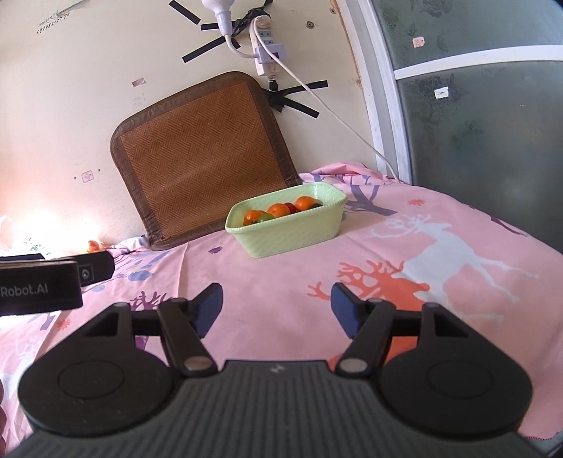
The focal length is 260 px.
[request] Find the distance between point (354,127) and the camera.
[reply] Approx. 63.6 centimetres
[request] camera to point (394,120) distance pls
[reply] Approx. 54.5 centimetres
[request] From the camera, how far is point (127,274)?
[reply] Approx. 41.5 centimetres
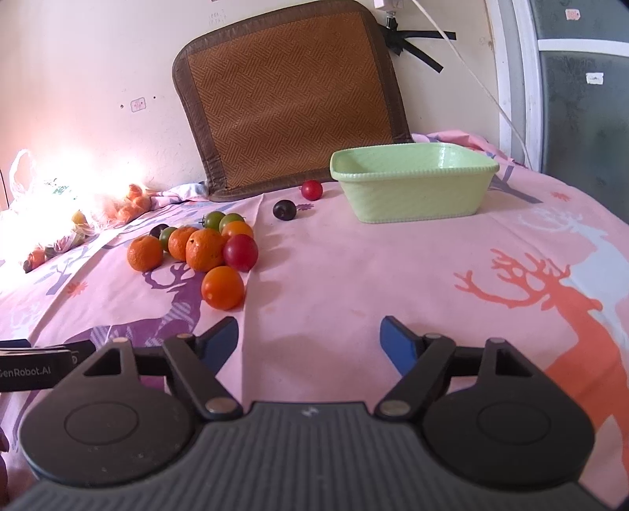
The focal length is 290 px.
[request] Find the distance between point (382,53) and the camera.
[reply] Approx. 42.0 centimetres
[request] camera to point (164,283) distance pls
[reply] Approx. 23.9 centimetres
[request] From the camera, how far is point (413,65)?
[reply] Approx. 44.8 centimetres
